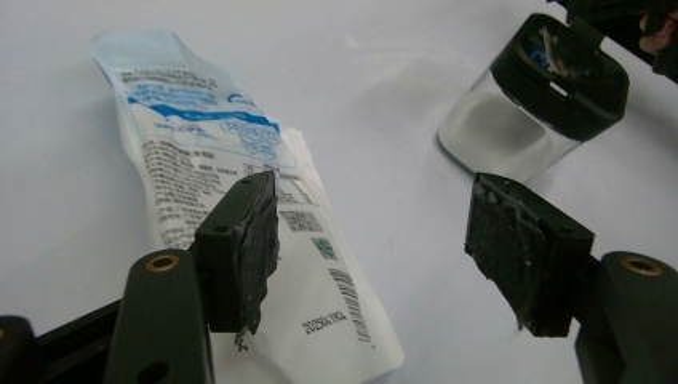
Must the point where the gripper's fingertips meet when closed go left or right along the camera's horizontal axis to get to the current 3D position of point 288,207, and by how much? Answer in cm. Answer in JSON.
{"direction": "left", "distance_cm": 3.5}

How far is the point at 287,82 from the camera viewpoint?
9.66 inches

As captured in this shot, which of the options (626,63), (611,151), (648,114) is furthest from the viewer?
(626,63)

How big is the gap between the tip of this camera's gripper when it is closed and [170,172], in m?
0.084

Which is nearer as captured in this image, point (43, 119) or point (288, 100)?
point (43, 119)

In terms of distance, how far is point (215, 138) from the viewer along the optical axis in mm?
170

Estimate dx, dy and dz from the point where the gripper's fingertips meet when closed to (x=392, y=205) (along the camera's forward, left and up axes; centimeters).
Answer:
(10.4, -2.4, -0.2)

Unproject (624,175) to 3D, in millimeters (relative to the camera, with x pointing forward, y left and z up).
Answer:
(315, -264, 15)

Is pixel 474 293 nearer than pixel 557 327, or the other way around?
pixel 557 327

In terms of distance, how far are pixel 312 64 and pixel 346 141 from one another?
0.243ft

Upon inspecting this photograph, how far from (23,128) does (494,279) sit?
22.2 centimetres

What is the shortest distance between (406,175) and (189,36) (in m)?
0.180

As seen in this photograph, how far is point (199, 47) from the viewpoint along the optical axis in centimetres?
23.8

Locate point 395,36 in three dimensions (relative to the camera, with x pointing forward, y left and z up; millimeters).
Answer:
(318, -54, 143)

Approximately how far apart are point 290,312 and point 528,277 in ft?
0.258

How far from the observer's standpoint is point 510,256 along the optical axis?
8.6 cm

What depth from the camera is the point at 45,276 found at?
14.2cm

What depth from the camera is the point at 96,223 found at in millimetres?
159

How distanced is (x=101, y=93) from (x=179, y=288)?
0.187 m

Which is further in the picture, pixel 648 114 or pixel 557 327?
pixel 648 114

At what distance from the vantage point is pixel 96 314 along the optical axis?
0.064 metres

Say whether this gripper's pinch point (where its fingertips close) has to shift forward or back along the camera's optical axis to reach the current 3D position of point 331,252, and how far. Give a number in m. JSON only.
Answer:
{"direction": "forward", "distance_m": 0.050}

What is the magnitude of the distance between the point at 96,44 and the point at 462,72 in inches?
11.10

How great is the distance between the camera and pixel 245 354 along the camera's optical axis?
0.091 meters

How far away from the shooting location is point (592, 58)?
214 mm

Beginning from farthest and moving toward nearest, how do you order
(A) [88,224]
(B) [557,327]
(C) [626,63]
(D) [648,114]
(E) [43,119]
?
1. (C) [626,63]
2. (D) [648,114]
3. (E) [43,119]
4. (A) [88,224]
5. (B) [557,327]

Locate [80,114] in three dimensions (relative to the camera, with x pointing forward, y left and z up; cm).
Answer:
(18.6, 13.9, 4.2)
